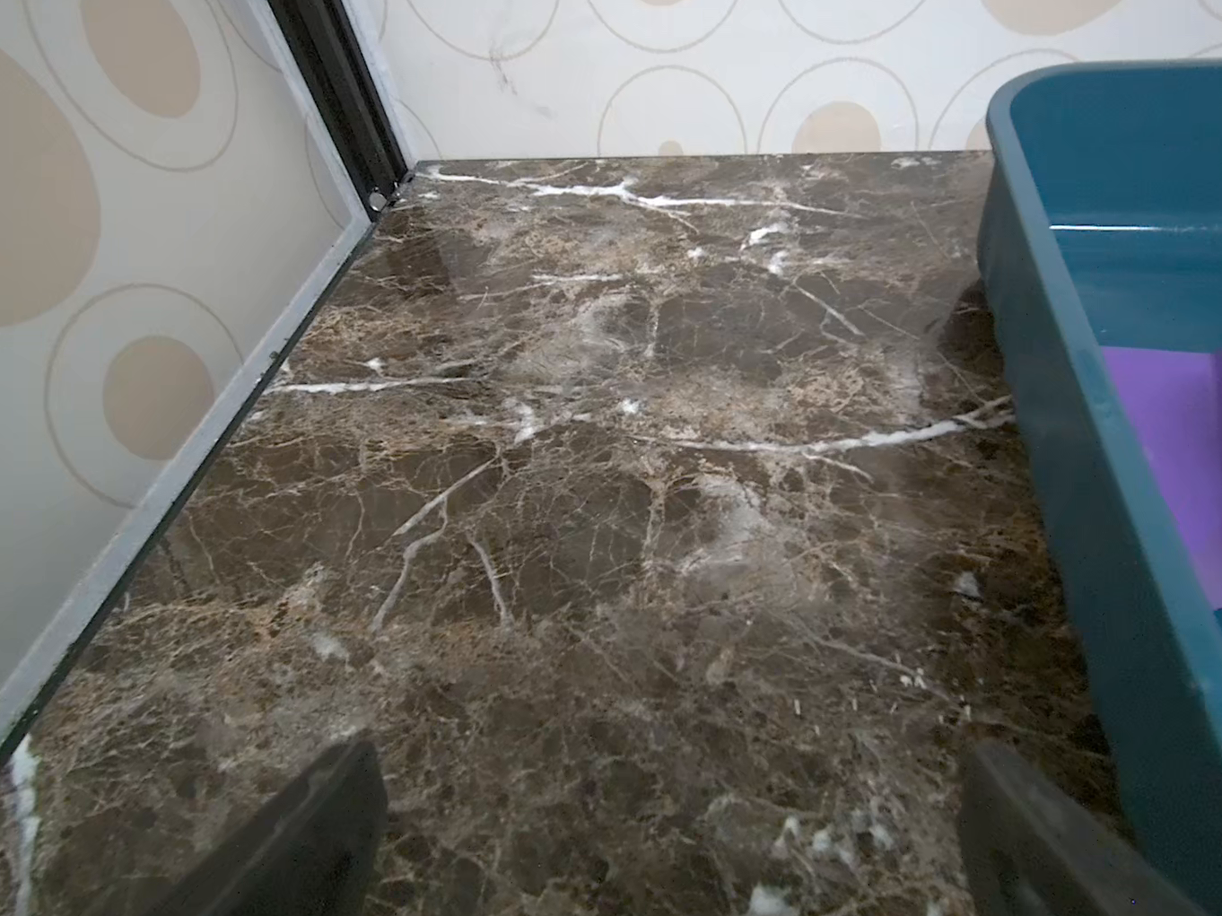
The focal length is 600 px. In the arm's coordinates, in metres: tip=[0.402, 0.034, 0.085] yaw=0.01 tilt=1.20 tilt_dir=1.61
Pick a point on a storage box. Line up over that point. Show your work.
Storage box: at (1135, 566)
Where the gripper would land: (691, 862)
Offset right in the image ≈ 0.094 m
Offset up in the image ≈ 0.036 m
Image right, in the arm's axes = (cos(yaw), sin(yaw)) = (cos(0.01), sin(0.01)) = (1.000, 0.010)
Image up, in the arm's axes = (-sin(yaw), cos(yaw)) = (-0.010, 1.000)
Move = offset right · image right + offset up · image up = 0.094 · (1.000, 0.010) + 0.036 · (-0.010, 1.000) = (0.094, 0.037) m
Goal = tip + move = (0.402, 0.034) + (0.094, 0.037) = (0.496, 0.071) m
Distance to move = √(0.094² + 0.037²) = 0.101 m
Lined up before moving (within 0.02 m)? 0.101 ≥ 0.02, so no
